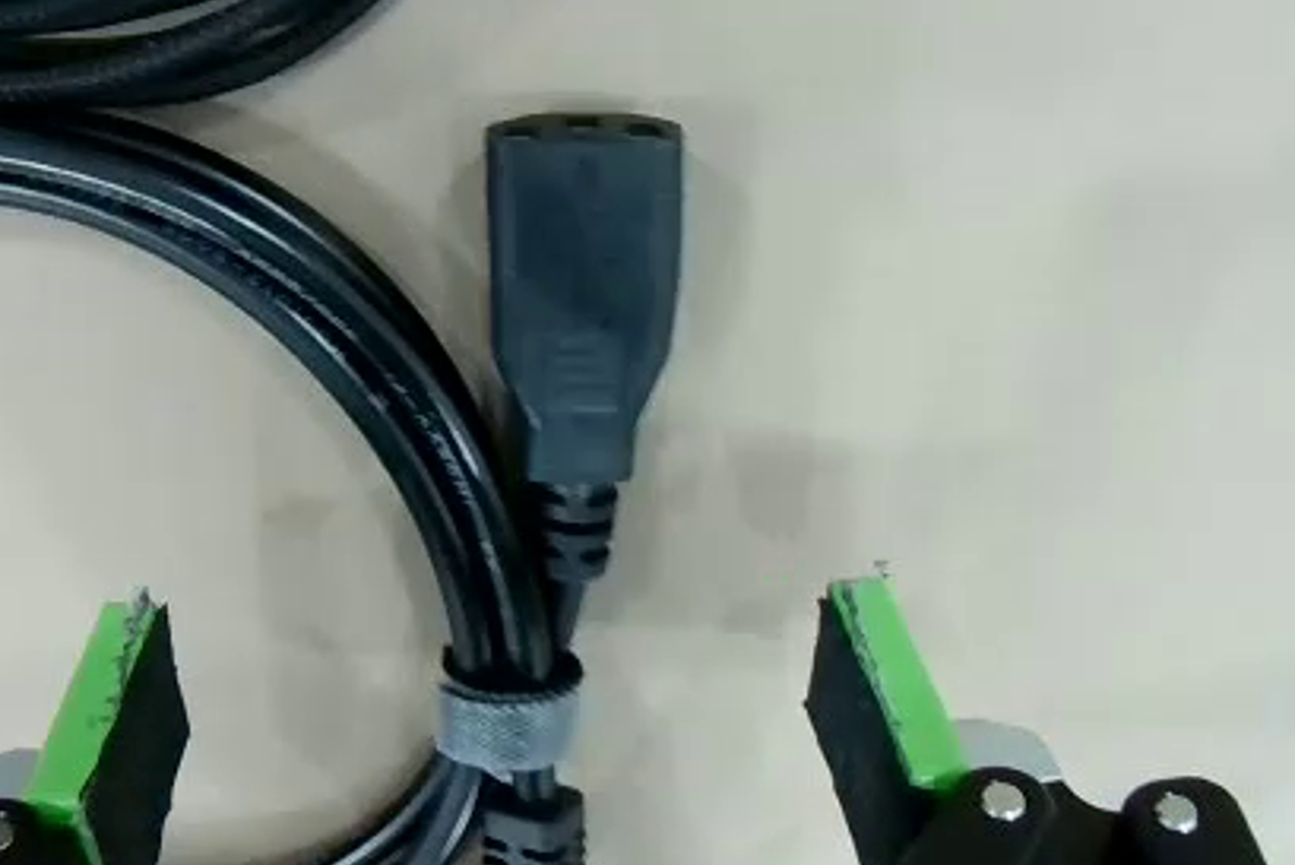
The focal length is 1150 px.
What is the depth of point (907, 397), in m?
0.149
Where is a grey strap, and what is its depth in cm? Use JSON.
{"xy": [511, 724], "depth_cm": 14.1}
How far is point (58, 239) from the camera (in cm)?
14.7
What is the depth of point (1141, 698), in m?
0.163
